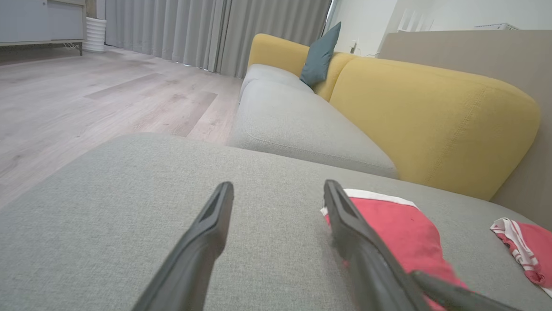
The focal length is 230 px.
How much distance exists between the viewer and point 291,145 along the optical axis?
2.282ft

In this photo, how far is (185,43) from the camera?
3.454 metres

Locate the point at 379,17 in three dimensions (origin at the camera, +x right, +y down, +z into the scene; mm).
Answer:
(841, -1119, 1904)

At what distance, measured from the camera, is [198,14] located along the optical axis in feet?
10.895

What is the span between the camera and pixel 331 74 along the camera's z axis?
1769 millimetres

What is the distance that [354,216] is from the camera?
80 millimetres

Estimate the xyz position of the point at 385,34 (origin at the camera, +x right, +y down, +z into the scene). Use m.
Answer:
(0.833, -0.917, 1.779)

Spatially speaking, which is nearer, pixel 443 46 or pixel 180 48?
pixel 443 46

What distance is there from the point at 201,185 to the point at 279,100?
2.550 feet

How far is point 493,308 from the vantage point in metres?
0.122

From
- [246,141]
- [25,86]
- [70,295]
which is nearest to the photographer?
[70,295]

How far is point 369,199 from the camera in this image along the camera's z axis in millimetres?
292

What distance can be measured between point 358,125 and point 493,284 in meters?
0.979

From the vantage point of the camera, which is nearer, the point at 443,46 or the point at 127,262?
the point at 127,262

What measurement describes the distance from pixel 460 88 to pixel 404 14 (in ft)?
4.477

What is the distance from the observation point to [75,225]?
0.757 feet

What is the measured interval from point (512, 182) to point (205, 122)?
1.578 m

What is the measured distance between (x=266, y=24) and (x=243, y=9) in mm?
363

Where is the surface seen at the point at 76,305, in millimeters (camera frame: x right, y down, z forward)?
(-156, 117, 168)

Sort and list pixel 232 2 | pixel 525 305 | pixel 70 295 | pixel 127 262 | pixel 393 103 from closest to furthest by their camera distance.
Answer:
1. pixel 70 295
2. pixel 127 262
3. pixel 525 305
4. pixel 393 103
5. pixel 232 2

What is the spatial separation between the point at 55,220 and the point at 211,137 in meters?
1.206

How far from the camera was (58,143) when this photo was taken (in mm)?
976
